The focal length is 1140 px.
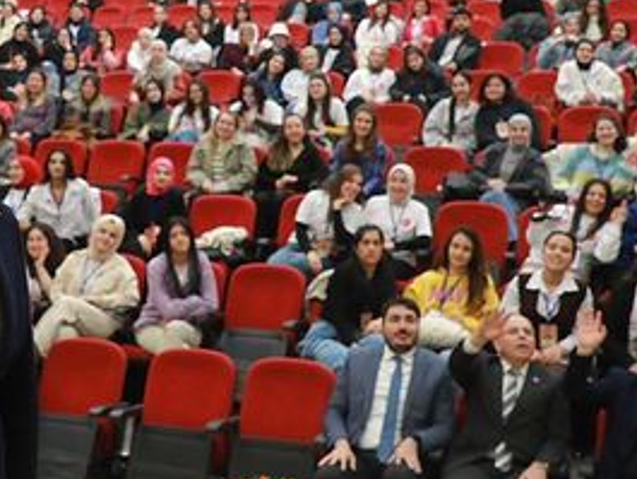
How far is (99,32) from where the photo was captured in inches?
384

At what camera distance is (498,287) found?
5.45m

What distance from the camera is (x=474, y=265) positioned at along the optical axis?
4.90m

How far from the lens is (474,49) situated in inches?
329

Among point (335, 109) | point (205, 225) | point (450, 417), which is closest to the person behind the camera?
point (450, 417)

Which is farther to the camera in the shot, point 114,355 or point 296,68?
point 296,68

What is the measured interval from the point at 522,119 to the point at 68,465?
3.23m

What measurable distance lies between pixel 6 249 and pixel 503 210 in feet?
15.2

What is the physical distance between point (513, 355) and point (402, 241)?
60.9 inches

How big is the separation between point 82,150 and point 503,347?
400cm

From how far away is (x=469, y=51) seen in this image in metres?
8.34

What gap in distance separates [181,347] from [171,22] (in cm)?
561

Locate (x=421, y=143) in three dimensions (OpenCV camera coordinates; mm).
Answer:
(648, -615, 7338)

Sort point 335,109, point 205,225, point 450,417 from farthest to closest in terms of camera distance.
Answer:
point 335,109 > point 205,225 > point 450,417

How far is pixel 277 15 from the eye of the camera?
10312mm

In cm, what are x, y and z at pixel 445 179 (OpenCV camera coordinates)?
(70, -34, 648)

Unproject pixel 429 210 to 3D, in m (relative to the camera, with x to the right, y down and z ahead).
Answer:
(0.59, -0.16, 6.29)

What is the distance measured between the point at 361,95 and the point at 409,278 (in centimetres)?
286

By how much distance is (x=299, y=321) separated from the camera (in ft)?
16.9

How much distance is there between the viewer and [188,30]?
912cm

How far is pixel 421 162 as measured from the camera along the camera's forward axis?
6.82 metres

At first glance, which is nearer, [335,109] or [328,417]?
[328,417]
